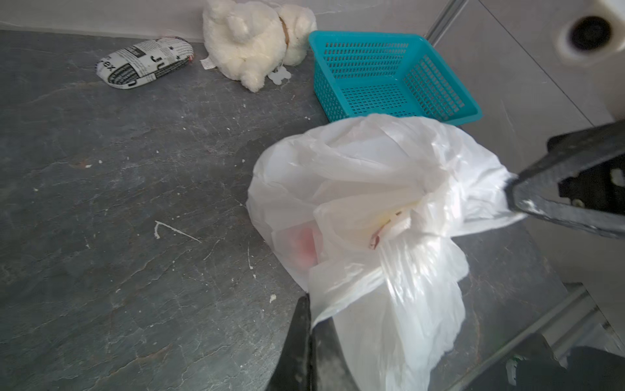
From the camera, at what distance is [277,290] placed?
32.2cm

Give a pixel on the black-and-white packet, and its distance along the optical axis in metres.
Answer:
(145, 62), 0.377 metres

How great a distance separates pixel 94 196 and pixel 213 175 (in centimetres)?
15.6

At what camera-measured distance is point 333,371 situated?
0.060 metres

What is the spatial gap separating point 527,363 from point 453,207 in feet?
1.478

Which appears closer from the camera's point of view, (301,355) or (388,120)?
(301,355)

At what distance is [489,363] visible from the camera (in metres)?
0.366

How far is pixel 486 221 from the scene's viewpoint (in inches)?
5.04

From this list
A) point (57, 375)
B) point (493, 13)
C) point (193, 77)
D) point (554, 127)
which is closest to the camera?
point (57, 375)

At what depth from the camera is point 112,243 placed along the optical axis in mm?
289

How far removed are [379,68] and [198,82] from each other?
1.458ft

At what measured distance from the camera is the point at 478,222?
128 millimetres

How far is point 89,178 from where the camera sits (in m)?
0.313

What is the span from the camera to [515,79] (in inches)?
22.68

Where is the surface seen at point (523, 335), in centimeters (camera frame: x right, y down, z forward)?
(39.3, 25.9, 40.7)

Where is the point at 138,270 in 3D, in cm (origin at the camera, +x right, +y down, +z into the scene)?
(-22.7, 10.2, 28.5)

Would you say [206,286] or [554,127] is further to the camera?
[554,127]

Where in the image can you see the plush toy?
(250, 37)

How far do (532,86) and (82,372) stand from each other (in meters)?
0.960
